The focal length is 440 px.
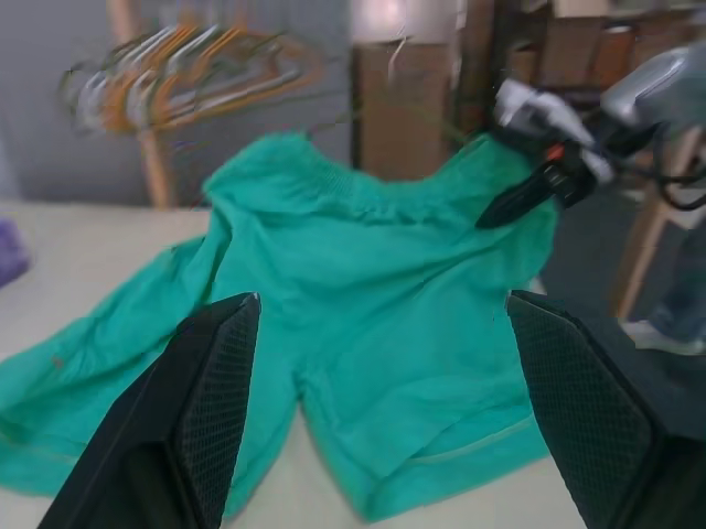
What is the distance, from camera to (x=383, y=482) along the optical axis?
246mm

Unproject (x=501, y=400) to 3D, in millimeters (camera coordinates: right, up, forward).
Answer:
(101, -90, 296)

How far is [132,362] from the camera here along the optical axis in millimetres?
325

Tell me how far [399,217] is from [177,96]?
322mm

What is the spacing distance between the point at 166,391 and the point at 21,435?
302 millimetres

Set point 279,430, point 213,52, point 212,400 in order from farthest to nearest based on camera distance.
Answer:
point 213,52 > point 279,430 > point 212,400

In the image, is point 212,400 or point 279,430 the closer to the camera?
point 212,400

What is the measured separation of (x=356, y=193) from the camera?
372 mm

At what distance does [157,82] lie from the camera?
50.5 centimetres

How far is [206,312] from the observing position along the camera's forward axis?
8.7 centimetres

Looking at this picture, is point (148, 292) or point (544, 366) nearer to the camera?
point (544, 366)

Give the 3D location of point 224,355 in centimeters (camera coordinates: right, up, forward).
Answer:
(-2.3, -1.6, 7.8)

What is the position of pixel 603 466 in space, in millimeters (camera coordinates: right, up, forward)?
(39, -31, 68)

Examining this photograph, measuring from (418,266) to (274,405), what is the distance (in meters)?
0.159

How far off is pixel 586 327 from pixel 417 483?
204 millimetres

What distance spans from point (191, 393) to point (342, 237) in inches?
11.98

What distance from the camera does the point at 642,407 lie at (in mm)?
60

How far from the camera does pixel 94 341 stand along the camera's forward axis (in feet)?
1.067

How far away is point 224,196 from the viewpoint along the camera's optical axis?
1.162 feet

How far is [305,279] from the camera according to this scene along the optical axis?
34.5 centimetres

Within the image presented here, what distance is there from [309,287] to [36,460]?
207mm

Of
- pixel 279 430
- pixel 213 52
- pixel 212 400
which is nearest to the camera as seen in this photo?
pixel 212 400
